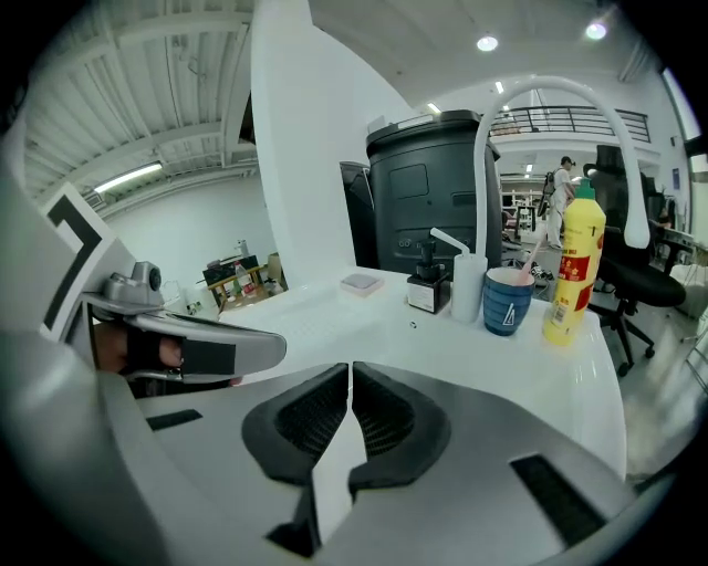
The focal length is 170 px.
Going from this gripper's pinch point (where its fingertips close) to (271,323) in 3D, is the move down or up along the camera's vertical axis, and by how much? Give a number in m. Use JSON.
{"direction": "down", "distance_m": 0.056}

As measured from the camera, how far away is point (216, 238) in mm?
2954

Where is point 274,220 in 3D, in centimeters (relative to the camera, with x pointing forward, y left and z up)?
(56.6, 28.7, 22.0)

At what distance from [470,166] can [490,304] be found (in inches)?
21.71

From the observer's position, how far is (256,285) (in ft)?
3.409

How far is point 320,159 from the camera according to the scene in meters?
0.490

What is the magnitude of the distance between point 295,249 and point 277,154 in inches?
11.86

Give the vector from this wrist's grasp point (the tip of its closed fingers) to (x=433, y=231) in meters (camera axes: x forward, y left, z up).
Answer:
(0.121, -0.126, 0.124)

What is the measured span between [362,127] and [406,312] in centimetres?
233.3

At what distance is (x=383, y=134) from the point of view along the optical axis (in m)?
0.519

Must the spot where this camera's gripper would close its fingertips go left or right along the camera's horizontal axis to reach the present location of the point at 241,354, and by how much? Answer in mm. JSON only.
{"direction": "left", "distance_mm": 63}

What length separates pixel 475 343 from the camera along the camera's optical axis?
0.767 feet

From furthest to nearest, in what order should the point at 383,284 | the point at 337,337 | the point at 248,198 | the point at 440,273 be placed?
1. the point at 248,198
2. the point at 383,284
3. the point at 337,337
4. the point at 440,273

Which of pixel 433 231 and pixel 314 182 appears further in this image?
pixel 314 182

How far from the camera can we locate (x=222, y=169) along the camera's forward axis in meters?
2.578

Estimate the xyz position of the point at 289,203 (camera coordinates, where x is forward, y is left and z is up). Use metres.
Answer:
(0.463, 0.192, 0.231)

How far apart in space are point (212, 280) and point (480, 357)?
1.735m

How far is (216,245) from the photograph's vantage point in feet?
9.769

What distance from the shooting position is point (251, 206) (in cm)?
328.6

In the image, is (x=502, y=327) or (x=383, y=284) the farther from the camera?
(x=383, y=284)

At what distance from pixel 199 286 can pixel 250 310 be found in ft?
11.617

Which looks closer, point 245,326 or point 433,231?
point 433,231

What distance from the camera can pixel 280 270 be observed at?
5.029 feet

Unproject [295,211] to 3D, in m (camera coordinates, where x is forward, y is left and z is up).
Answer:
(0.480, 0.175, 0.211)

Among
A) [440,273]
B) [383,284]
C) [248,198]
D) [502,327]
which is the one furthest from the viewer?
[248,198]

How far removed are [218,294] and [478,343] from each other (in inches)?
69.38

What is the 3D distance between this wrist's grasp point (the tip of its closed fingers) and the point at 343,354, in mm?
263
